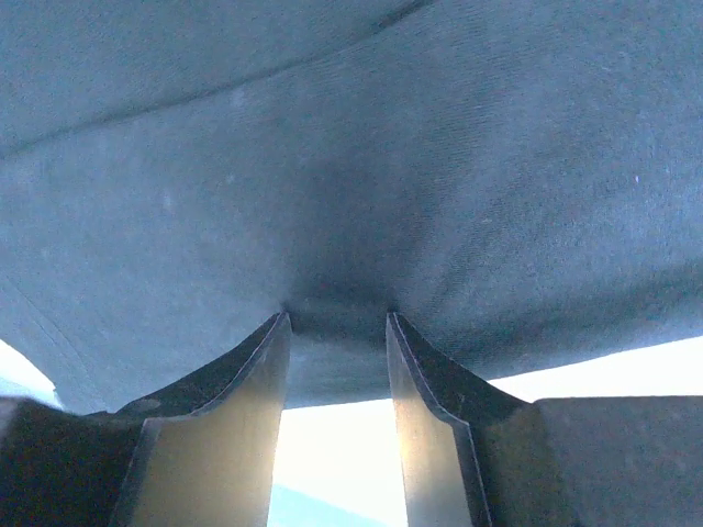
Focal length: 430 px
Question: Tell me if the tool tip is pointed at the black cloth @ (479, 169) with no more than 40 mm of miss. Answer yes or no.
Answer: No.

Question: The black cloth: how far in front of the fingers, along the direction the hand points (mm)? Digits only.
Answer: 6

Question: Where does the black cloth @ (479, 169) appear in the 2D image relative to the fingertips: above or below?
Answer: Above.

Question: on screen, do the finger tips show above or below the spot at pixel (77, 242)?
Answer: Below.

